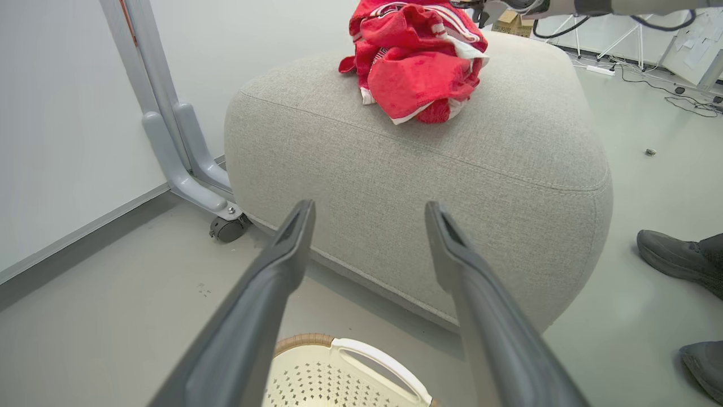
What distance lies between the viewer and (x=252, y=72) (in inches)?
28.42

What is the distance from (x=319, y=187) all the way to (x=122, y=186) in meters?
0.453

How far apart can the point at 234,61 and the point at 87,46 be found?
0.967 ft

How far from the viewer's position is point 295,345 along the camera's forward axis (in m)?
0.301

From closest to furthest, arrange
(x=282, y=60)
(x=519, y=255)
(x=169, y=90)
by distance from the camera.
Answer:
(x=519, y=255)
(x=169, y=90)
(x=282, y=60)

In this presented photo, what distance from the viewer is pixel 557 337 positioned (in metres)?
0.476

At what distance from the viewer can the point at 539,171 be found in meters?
0.279

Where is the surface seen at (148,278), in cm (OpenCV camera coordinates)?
(-40.3, 16.0, 50.9)

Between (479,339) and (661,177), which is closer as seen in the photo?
(479,339)

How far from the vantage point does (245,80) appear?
71.6 cm

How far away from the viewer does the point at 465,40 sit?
0.343m

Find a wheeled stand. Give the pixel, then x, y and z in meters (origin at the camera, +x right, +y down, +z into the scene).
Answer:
(169, 142), at (-0.408, -0.110, 0.578)

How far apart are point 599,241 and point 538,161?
10.7 cm

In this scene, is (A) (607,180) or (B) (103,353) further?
(B) (103,353)

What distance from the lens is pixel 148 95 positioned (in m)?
0.526

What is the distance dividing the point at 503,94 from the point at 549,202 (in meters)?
0.177

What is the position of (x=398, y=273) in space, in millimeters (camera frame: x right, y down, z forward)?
(50, 108, 374)

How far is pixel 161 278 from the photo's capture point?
0.508 meters
